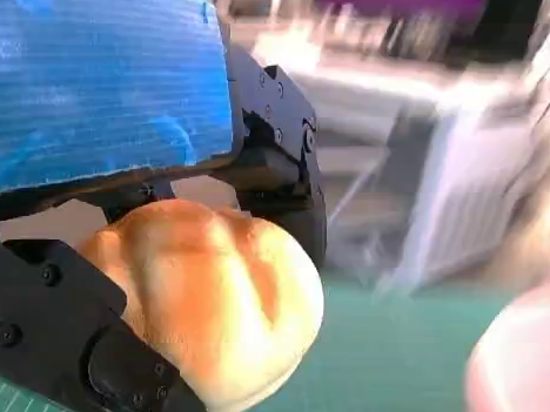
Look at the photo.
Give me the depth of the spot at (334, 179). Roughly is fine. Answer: 115 cm.
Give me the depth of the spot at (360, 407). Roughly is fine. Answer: 27 cm.
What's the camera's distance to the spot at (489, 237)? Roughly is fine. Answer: 171 cm.
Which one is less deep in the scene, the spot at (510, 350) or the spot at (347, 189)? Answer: The spot at (510, 350).
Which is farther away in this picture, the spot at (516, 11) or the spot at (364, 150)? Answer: The spot at (516, 11).
